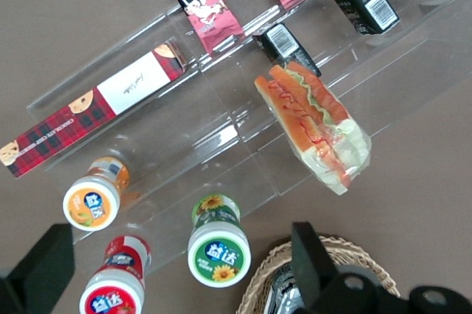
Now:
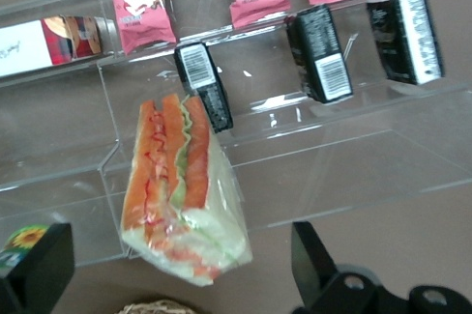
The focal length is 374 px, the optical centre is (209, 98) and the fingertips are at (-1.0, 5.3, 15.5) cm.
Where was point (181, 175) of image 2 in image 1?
[321, 107]
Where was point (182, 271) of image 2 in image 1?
[332, 179]
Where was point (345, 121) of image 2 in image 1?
[401, 40]
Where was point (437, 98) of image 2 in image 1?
out of view
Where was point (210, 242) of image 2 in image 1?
[352, 146]
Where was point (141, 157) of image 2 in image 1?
[282, 110]
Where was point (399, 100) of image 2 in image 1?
[435, 11]
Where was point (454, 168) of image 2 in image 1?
out of view
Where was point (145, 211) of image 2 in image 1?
[309, 136]
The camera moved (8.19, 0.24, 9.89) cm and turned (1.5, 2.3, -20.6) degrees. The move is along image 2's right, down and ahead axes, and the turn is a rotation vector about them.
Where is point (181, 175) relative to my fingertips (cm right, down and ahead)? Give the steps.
In image 1: (321, 107)
Lens distortion: small
Corrected for the turn = (321, 107) rotated by (-1.5, -2.3, 20.6) degrees = (293, 152)
Shift in x = 293 - 181 = 112 px
Pixels from centre = 293 - 209 = 84 px
Depth = (focal length × move right - pixels from centre × move ahead) / shift = (374 × 8.19 - 84 × 9.89) / 112 = (3063.06 - 830.76) / 112 = 2232.3 / 112 = 19.9 cm
Right of the camera = (x - centre x) × depth / focal length = (181 - 209) × 19.9 / 374 = -1.5 cm
Down from the camera = (y - centre y) × depth / focal length = (175 - 98) × 19.9 / 374 = 4.1 cm
Offset = (right, down, depth) - fingertips = (-1.5, 4.1, 19.9) - (-1.0, 5.3, 15.5) = (-0.5, -1.2, 4.4) cm
Between the fingers? no
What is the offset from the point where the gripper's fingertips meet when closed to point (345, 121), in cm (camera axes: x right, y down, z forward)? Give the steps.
In image 1: (401, 40)
Lens distortion: small
Corrected for the turn = (401, 40) rotated by (-1.5, -2.3, 20.6) degrees = (389, 118)
Shift in x = 389 - 345 = 44 px
Pixels from centre = 389 - 209 = 180 px
Depth = (focal length × move right - pixels from centre × move ahead) / shift = (374 × 8.19 - 180 × 9.89) / 44 = (3063.06 - 1780.2) / 44 = 1282.86 / 44 = 29.2 cm
Right of the camera = (x - centre x) × depth / focal length = (345 - 209) × 29.2 / 374 = 10.6 cm
Down from the camera = (y - centre y) × depth / focal length = (121 - 98) × 29.2 / 374 = 1.8 cm
Offset = (right, down, depth) - fingertips = (10.6, 1.8, 29.2) - (-1.0, 5.3, 15.5) = (11.6, -3.5, 13.7) cm
Between the fingers? no
